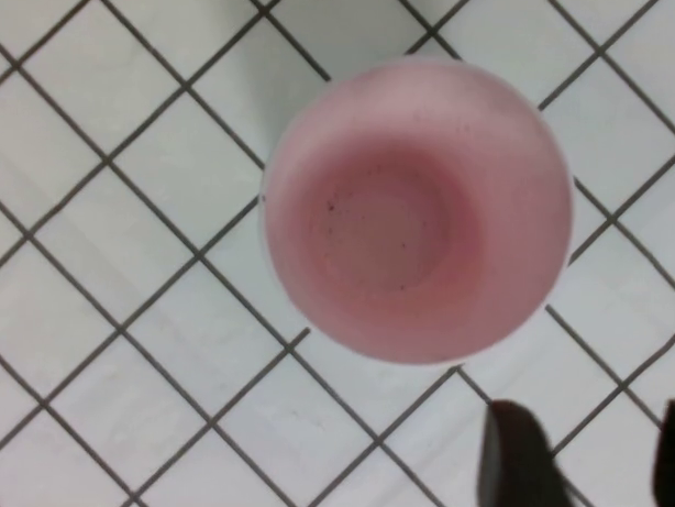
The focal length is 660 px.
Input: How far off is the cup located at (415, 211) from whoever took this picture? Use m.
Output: about 0.286 m
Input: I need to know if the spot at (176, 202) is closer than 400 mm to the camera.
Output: yes
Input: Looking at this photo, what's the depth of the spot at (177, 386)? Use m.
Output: about 0.291 m
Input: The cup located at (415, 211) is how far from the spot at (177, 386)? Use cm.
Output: about 12.9 cm
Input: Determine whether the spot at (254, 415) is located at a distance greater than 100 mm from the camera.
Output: yes
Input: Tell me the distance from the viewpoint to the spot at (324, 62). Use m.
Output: about 0.287 m
